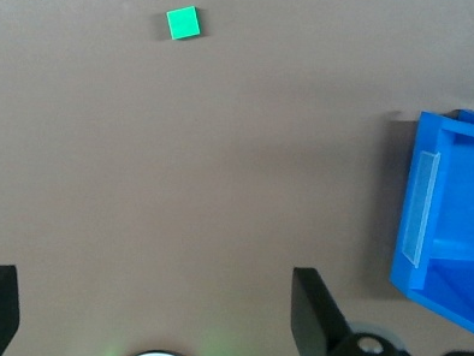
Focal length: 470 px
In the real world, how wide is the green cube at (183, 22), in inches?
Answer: 1.5 in.
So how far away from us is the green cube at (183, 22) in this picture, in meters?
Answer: 0.577 m.
